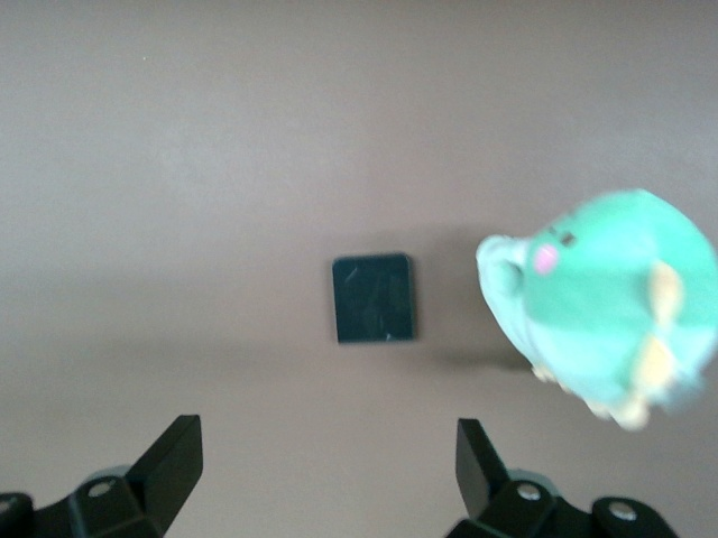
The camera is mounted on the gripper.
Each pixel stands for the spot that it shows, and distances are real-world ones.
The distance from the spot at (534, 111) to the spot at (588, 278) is 0.206 metres.
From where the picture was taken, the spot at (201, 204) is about 0.420 metres away.
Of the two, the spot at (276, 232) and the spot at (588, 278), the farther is the spot at (276, 232).
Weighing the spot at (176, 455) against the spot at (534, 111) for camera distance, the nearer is the spot at (176, 455).
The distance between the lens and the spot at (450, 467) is 0.430 metres.
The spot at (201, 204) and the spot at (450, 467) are 0.357 metres apart.
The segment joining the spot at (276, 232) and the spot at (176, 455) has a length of 0.302 metres.
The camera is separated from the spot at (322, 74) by 0.392 metres.
